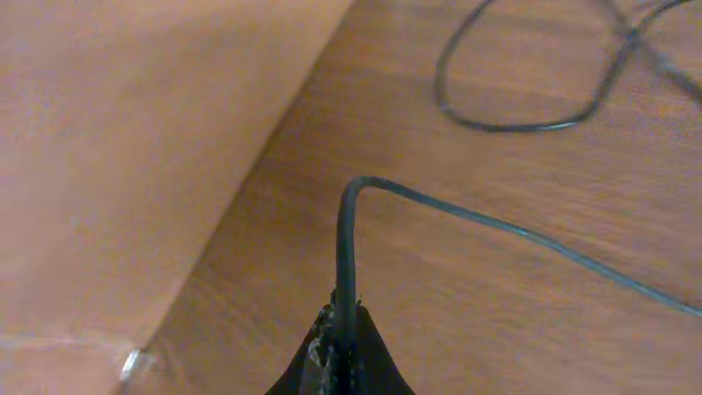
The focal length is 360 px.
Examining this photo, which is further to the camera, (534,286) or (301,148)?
(301,148)

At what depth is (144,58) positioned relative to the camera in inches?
7.76

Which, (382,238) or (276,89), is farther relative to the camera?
(276,89)

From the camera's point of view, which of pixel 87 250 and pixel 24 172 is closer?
pixel 24 172

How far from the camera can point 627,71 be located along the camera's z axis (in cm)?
22.5

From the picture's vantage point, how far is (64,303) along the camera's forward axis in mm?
198

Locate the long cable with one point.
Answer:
(461, 214)

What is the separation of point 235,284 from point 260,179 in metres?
0.083

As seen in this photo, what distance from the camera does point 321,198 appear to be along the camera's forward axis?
259 mm

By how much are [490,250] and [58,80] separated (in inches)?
9.45

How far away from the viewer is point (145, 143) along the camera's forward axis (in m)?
0.211

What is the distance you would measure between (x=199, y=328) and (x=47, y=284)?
92mm

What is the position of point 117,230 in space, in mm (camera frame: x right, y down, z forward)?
(-140, 20, 212)

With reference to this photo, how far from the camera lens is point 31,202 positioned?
0.172 metres

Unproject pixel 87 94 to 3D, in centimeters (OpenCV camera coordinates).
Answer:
(-13.4, -5.2, 17.9)

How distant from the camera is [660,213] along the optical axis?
0.613ft

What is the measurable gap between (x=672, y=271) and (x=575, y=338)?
5.8cm

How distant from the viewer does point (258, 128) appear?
28.2 centimetres
